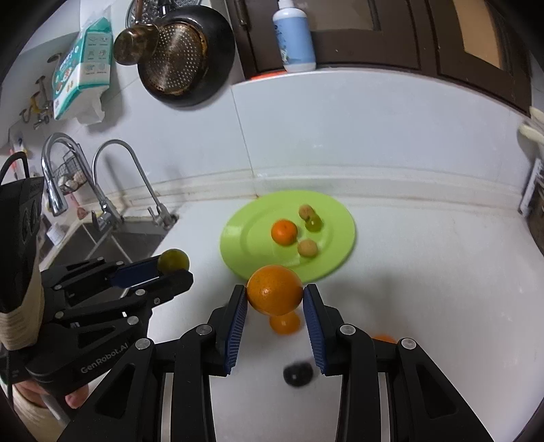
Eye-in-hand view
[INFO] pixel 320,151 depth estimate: 373 millimetres
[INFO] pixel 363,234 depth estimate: 325 millimetres
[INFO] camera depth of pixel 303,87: 292 millimetres
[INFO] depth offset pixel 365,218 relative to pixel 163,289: 227 millimetres
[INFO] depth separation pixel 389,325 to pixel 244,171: 237 millimetres
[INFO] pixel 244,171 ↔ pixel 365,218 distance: 270 millimetres
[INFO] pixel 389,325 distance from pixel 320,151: 319 millimetres
